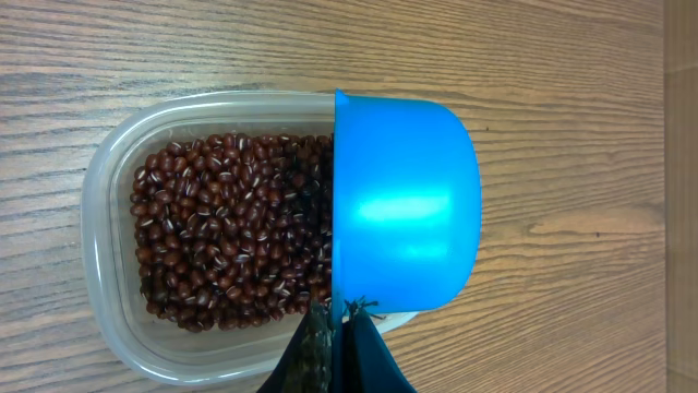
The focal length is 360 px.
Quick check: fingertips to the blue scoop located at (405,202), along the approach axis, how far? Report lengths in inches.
around 0.9 inches
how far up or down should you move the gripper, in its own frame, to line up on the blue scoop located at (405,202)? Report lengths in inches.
1.0 inches up
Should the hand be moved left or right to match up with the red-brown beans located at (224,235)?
left
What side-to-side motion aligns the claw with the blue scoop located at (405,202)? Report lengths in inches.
0.7 inches right
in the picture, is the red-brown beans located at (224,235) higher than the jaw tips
yes
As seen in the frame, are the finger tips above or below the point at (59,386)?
above
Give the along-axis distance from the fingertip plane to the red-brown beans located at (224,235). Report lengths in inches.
around 2.6 inches
